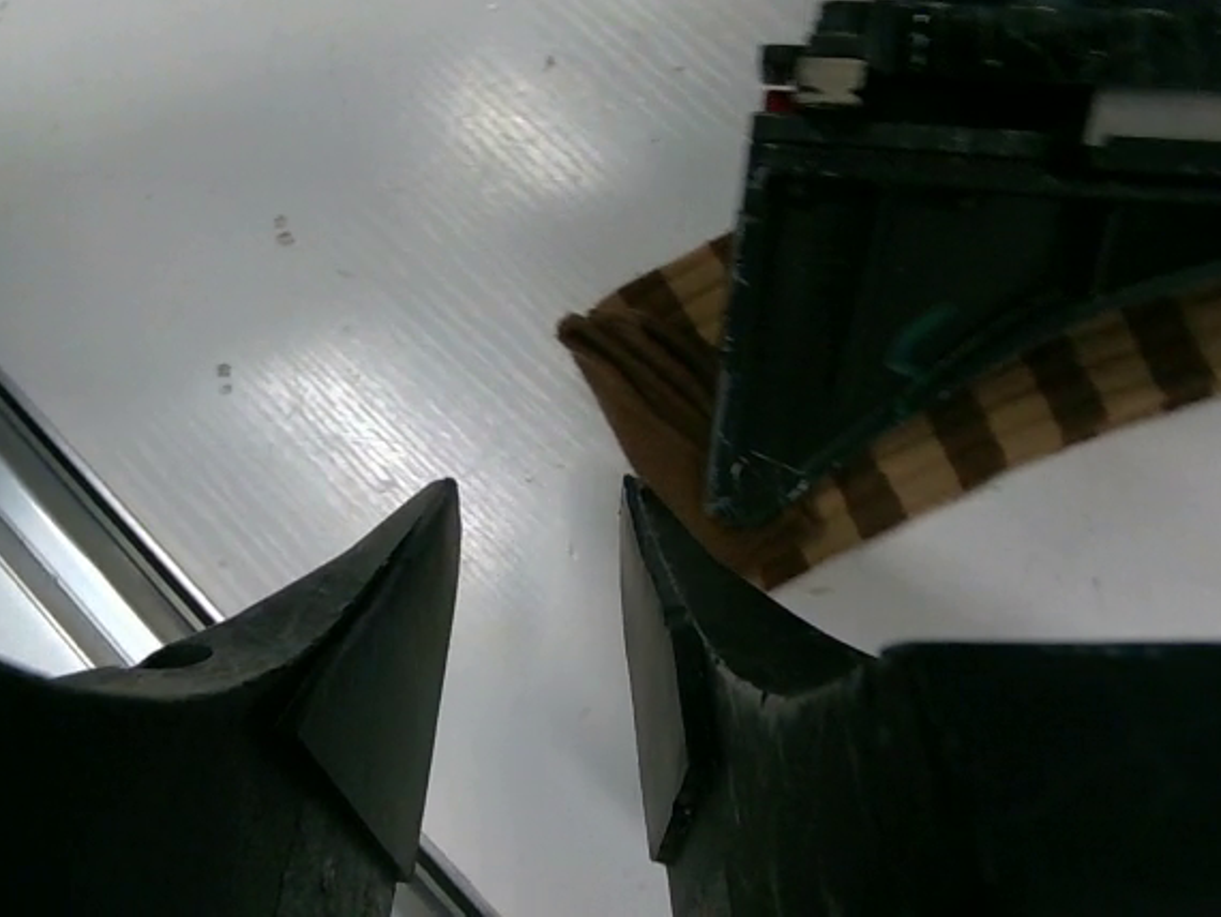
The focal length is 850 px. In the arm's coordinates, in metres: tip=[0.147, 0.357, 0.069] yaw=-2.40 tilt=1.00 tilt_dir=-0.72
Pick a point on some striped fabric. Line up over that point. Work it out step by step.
Striped fabric: pixel (1140, 361)
Going straight down, the gripper lands at: (587, 502)
Gap right in the image ≈ 0.125 m
Gap up in the image ≈ 0.032 m
Image right, in the arm's axes = (cos(yaw), sin(yaw)) = (cos(-2.40), sin(-2.40)) = (-0.737, -0.675)
Image up, in the arm's axes = (-sin(yaw), cos(yaw)) = (0.675, -0.737)
Move = gap right · image right + gap up · image up = 0.125 · (-0.737, -0.675) + 0.032 · (0.675, -0.737) = (-0.071, -0.108) m
Goal = tip + move = (0.147, 0.357) + (-0.071, -0.108) = (0.076, 0.249) m
Length of the move = √((-0.071)² + (-0.108)²) = 0.129 m
Already lined up (within 0.02 m)? 0.129 ≥ 0.02, so no
